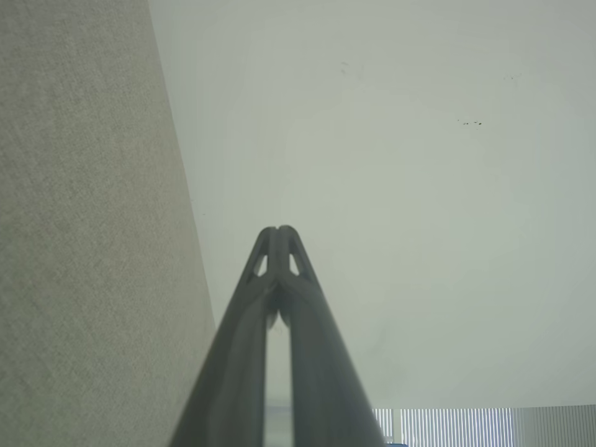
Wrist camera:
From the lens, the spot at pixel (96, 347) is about 213 millimetres away.
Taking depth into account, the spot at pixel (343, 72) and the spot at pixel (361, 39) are 56 millimetres apart.
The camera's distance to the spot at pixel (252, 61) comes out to 504 millimetres.
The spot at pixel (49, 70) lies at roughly 166 millimetres from the camera.
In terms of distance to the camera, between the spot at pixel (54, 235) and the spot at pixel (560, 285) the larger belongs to the spot at pixel (560, 285).
